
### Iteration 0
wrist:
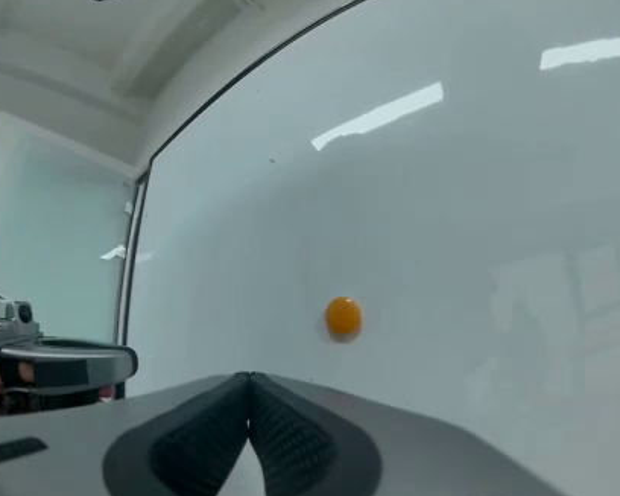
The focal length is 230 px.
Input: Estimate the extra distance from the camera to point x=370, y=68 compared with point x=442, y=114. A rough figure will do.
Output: ~5 centimeters

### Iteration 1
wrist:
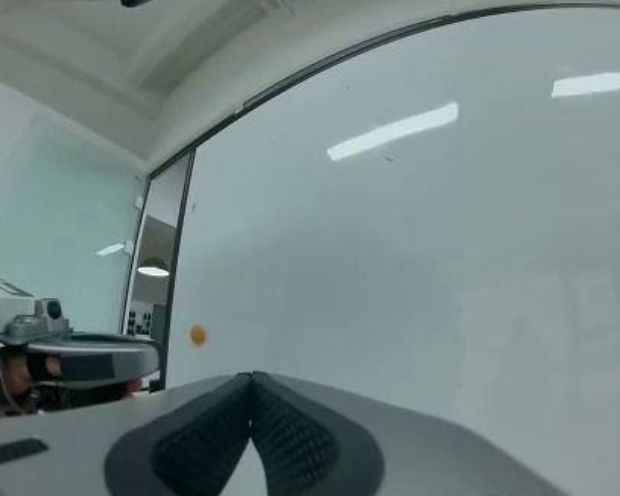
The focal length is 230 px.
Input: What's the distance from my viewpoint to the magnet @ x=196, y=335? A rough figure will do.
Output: ~33 centimeters
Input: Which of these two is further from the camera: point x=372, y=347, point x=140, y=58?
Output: point x=140, y=58
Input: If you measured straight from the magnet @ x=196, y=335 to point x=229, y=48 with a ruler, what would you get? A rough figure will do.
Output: ~224 centimeters
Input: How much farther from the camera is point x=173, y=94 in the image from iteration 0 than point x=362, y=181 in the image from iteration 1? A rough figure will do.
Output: 121 centimeters
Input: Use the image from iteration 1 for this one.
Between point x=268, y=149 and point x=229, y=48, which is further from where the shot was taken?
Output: point x=229, y=48
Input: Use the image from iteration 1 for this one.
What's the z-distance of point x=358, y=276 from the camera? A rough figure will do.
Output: ~26 centimeters
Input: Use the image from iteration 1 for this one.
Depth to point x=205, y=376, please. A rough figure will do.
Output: ~30 centimeters
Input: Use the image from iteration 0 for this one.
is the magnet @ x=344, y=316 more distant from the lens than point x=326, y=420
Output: yes
